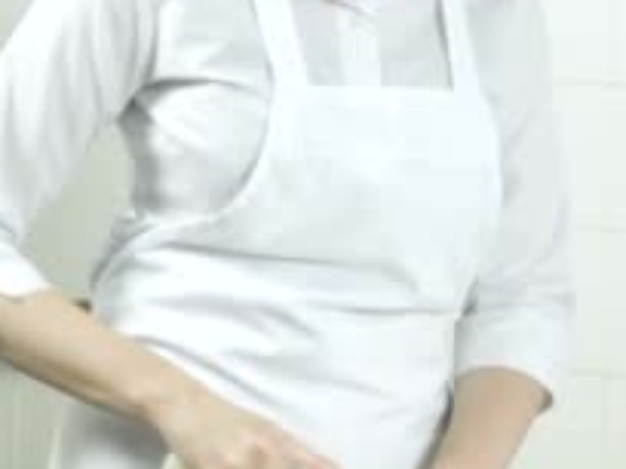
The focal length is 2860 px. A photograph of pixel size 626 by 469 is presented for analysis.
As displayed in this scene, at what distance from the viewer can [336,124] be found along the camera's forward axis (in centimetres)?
249

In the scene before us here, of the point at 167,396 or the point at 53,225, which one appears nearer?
the point at 167,396

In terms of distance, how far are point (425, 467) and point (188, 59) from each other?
1.43ft

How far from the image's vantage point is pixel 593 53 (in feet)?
11.4

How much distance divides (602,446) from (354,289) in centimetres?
105

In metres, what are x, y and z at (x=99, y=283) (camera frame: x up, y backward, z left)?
(-0.04, -2.63, 0.19)

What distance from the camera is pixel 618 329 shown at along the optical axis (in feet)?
11.4

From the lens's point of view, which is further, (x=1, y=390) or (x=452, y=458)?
(x=1, y=390)

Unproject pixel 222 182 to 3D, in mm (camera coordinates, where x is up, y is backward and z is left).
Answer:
(46, -2507, 79)

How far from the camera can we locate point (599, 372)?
11.5ft

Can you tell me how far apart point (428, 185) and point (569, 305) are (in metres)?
0.25

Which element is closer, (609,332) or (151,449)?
(151,449)

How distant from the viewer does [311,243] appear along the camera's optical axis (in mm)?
2501

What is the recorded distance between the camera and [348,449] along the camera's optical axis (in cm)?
254

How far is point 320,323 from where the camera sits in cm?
251

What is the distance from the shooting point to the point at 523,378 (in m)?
2.62

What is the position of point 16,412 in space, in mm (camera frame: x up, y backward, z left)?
(-229, -3714, 381)

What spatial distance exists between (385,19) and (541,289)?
12.1 inches

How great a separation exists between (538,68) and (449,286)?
0.79ft

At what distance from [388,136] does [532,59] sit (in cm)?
22

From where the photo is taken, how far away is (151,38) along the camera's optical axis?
8.22 feet
